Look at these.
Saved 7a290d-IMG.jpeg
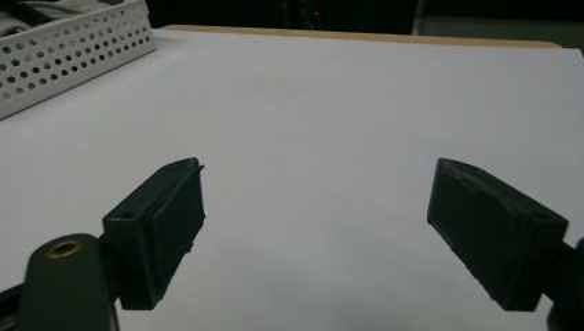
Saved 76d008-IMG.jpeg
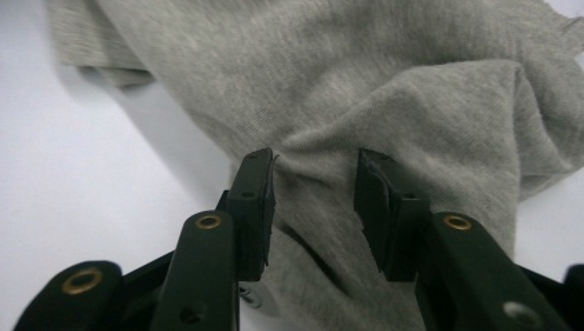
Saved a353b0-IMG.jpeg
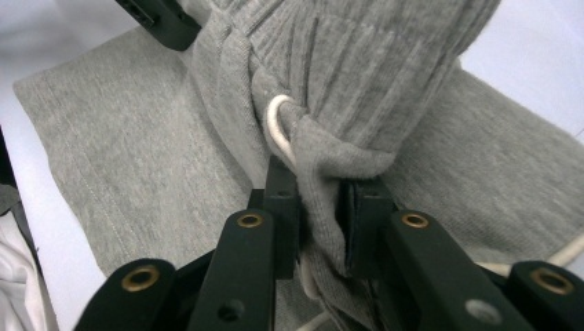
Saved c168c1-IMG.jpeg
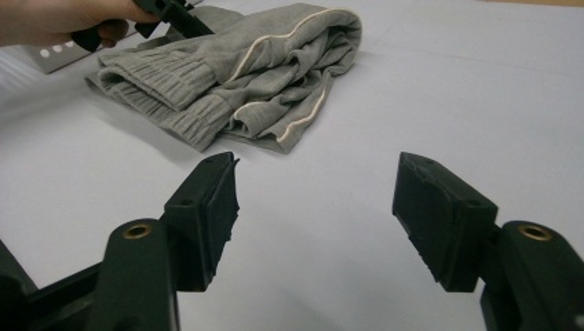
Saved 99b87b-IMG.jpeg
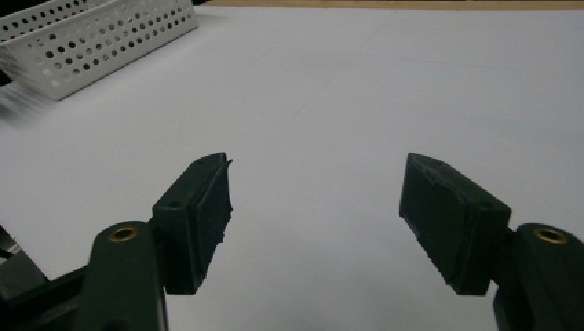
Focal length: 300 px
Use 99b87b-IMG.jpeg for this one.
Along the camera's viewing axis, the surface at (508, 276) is 6 cm out.
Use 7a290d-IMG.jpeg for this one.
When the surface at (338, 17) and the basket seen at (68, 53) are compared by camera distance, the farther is the surface at (338, 17).
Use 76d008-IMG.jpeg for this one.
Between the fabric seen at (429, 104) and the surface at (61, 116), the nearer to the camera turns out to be the fabric seen at (429, 104).
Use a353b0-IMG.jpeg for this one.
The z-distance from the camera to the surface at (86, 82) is 19 cm.
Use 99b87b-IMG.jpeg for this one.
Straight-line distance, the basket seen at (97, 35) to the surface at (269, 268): 42 cm.
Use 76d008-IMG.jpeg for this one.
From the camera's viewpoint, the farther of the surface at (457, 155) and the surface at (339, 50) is the surface at (339, 50).
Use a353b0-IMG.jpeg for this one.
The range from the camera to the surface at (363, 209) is 8 cm.
